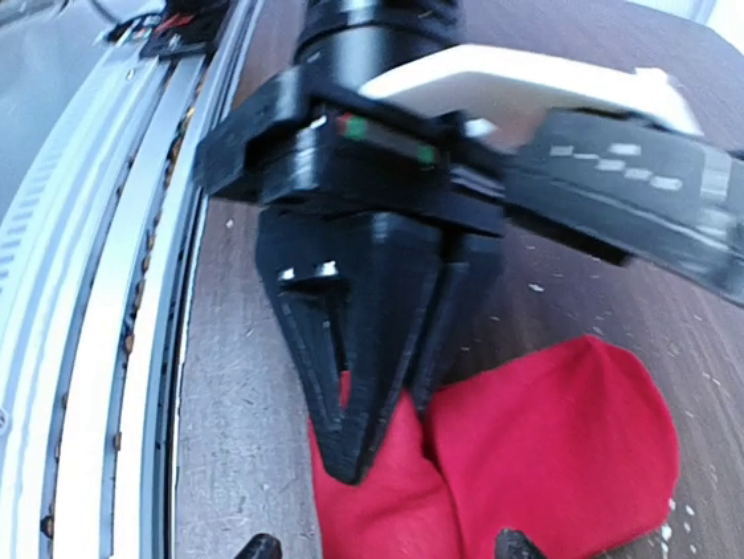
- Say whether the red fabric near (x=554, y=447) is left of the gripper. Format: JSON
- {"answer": false}
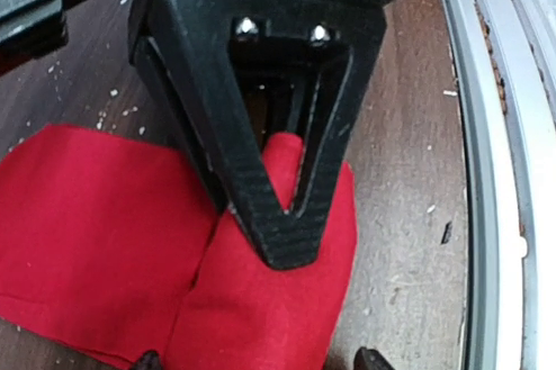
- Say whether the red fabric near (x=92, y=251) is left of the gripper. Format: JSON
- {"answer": true}
